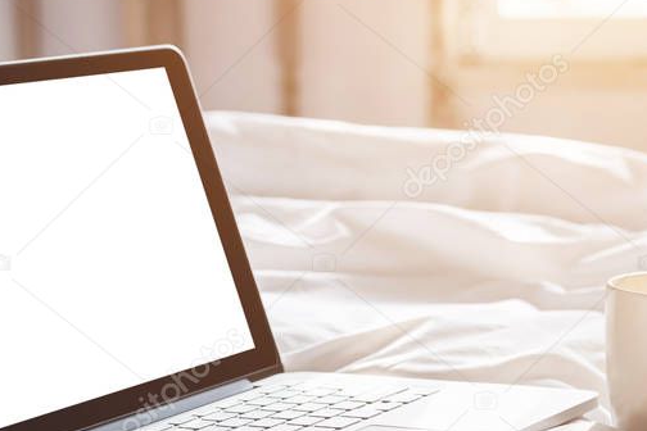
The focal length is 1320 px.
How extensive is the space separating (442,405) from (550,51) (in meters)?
1.77

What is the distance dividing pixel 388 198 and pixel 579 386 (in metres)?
0.42

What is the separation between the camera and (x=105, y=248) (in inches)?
30.0

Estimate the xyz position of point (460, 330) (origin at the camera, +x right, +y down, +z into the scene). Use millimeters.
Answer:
(90, 76, 870)

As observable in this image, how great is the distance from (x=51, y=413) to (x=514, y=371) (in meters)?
0.28

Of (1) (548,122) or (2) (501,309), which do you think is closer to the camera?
(2) (501,309)

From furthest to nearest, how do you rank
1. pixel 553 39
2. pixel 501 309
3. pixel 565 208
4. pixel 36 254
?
pixel 553 39, pixel 565 208, pixel 501 309, pixel 36 254

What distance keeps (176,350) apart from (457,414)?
171mm

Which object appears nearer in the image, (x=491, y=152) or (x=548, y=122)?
(x=491, y=152)

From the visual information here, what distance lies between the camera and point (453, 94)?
243 cm

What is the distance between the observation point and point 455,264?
1.03 m

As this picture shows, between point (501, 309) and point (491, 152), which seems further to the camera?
point (491, 152)

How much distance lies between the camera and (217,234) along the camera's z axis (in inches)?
32.4

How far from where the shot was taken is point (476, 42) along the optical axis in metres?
2.44

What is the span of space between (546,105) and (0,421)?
1.87 meters

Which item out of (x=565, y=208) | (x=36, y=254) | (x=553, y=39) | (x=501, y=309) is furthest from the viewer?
(x=553, y=39)

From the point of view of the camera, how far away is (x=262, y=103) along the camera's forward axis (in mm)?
2509

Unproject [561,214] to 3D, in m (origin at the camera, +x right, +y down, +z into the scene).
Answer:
(0.21, 0.00, 1.15)

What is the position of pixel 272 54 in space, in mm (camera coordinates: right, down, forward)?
(-94, -301, 2475)

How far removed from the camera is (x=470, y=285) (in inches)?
39.8

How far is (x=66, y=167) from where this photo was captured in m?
0.76

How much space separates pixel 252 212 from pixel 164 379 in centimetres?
40

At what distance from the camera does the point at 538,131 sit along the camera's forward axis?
2431mm
